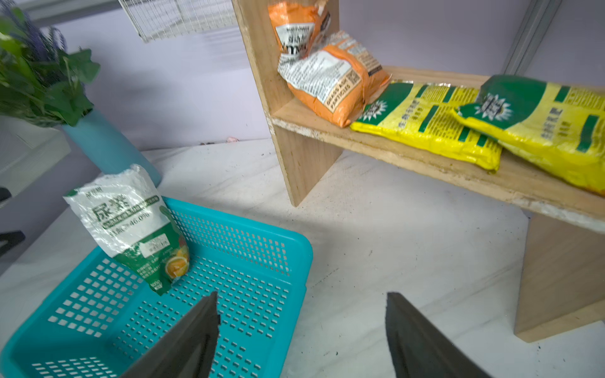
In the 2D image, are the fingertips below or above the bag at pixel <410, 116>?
below
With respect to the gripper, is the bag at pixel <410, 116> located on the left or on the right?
right
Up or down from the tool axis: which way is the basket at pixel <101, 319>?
down
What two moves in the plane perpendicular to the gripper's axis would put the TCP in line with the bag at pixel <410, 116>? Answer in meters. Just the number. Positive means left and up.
(-0.115, 0.049)
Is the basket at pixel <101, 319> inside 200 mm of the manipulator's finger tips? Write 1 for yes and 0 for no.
0
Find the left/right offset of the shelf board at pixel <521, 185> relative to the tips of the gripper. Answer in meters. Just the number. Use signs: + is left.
-0.179
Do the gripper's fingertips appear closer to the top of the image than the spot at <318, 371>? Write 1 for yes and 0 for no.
1
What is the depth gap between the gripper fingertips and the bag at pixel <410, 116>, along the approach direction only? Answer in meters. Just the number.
0.168
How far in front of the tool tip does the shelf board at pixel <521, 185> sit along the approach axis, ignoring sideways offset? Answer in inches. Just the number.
3.6
